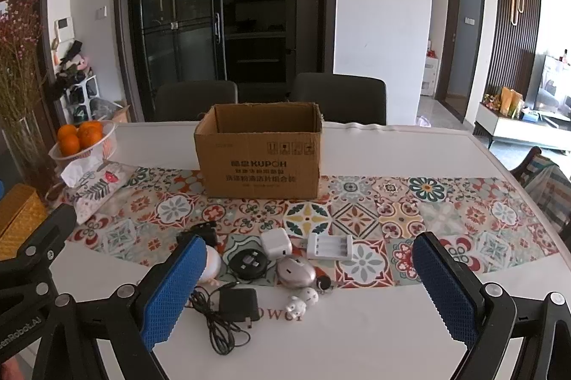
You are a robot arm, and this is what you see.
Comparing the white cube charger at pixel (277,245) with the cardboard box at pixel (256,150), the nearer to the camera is the white cube charger.
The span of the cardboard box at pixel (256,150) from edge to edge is 225 mm.
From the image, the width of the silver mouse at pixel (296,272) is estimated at 55 mm.
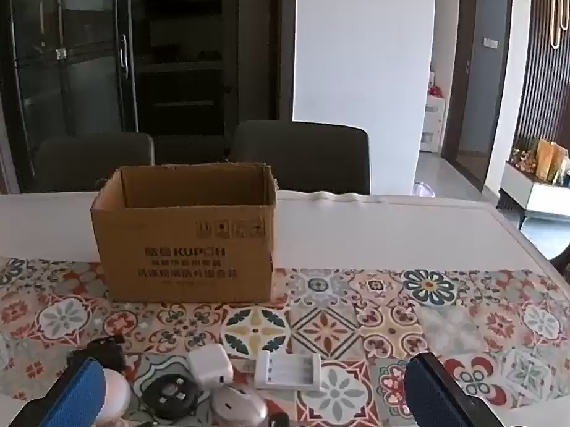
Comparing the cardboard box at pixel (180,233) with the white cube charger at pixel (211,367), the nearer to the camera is the white cube charger.
